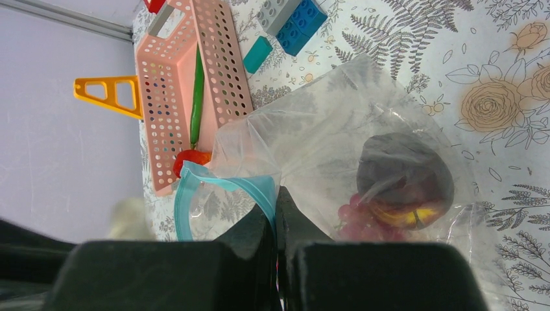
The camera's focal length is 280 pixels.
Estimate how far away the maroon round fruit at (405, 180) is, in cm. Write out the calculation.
Physical span ≈ 8.8 cm
Edge pixels: (398, 228), (412, 137)
Span in the image = √((412 - 398)² + (228 - 137)²) = 92 px
Distance = focal length × physical span / span in the image = 280 × 8.8 / 92 = 26.8 cm
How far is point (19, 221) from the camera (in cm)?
60.8
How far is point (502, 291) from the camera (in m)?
0.23
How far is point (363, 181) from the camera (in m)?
0.27
